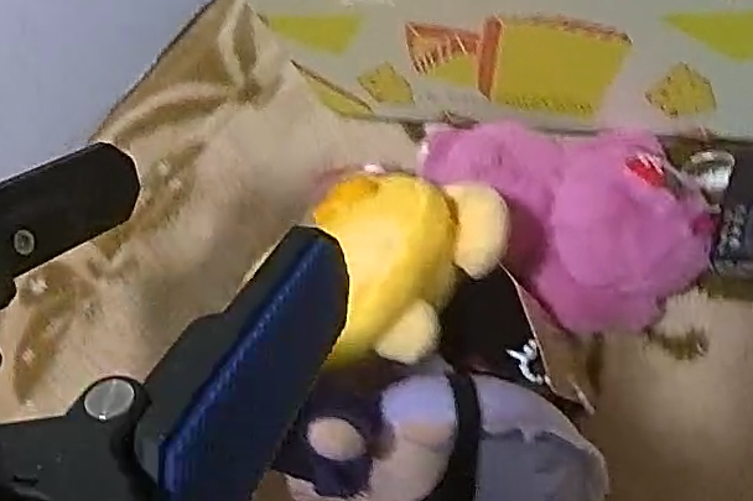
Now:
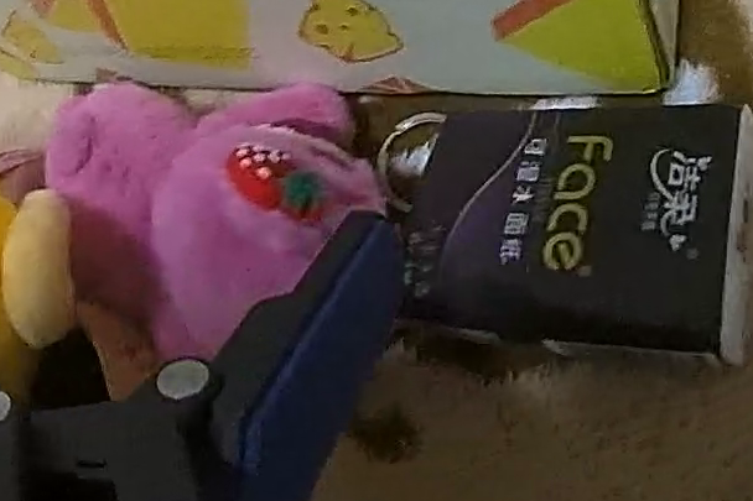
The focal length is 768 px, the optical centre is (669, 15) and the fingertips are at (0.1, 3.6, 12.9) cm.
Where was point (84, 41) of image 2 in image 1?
[452, 91]
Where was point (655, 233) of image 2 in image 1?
out of view
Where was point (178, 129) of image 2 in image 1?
[557, 151]
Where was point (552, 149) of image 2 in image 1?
out of view
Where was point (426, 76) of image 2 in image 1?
[721, 127]
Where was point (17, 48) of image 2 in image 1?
[365, 92]
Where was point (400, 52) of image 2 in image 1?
[714, 111]
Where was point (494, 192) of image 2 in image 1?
out of view
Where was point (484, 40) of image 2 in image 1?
out of view
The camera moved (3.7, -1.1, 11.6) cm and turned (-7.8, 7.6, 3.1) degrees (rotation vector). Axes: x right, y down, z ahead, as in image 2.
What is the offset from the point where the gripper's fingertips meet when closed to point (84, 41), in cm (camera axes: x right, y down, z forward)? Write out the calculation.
In image 1: (452, 91)
Lens distortion: too large to triangulate
Depth ≈ 16.7 cm
Right of the camera ≈ -16.2 cm
Down from the camera ≈ 0.7 cm
From the fingertips = (right, down, depth) - fingertips = (-16.2, 0.7, 16.7) - (0.1, 3.6, 12.9) = (-16.3, -2.9, 3.8) cm
Between the fingers? no
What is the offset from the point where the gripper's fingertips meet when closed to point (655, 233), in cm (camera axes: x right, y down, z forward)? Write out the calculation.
In image 1: out of view, so can't triangulate
Depth ≈ 12.3 cm
Right of the camera = (x - centre x) * depth / focal length = (655 - 669) * 12.3 / 768 = -0.2 cm
Down from the camera = (y - centre y) * depth / focal length = (233 - 15) * 12.3 / 768 = 3.5 cm
From the fingertips = (right, down, depth) - fingertips = (-0.2, 3.5, 12.3) - (0.1, 3.6, 12.9) = (-0.3, -0.1, -0.6) cm
Between the fingers? yes
